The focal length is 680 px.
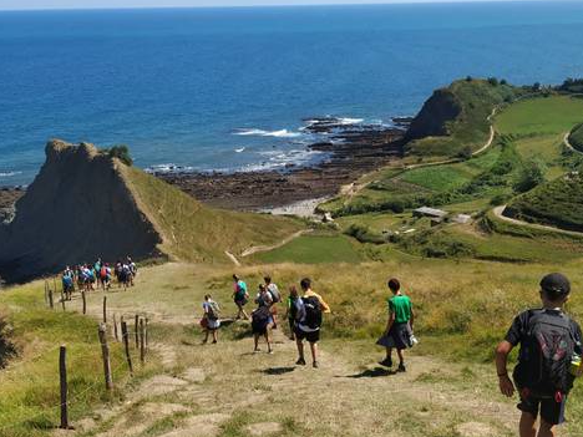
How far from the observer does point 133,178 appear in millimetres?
58844

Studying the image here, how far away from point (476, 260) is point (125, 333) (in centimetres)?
4629

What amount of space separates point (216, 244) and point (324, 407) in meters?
46.0

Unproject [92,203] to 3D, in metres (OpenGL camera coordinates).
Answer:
(-17.29, 1.26, -59.82)

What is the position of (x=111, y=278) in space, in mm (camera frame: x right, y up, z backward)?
(-10288, -3440, -39054)

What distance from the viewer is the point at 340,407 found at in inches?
475

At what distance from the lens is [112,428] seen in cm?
1247

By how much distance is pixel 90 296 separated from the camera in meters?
34.6

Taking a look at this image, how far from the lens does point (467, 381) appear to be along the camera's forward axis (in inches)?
542

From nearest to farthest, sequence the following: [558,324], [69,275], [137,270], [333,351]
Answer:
[558,324]
[333,351]
[69,275]
[137,270]

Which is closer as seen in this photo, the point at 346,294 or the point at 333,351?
the point at 333,351

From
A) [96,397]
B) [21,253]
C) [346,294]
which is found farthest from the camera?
[21,253]

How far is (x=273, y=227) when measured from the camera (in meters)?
66.2

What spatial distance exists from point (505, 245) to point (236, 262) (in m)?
26.3

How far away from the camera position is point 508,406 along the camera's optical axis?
38.3 feet

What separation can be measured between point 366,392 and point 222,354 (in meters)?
7.18

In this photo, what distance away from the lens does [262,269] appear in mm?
36186

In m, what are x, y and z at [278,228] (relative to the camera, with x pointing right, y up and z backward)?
(-1.26, -1.00, -66.21)

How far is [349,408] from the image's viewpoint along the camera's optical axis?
11.9m

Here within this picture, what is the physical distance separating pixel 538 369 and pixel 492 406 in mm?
4928

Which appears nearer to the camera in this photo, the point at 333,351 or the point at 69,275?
the point at 333,351

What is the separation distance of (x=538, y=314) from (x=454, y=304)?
1387 cm

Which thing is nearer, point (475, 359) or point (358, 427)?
point (358, 427)
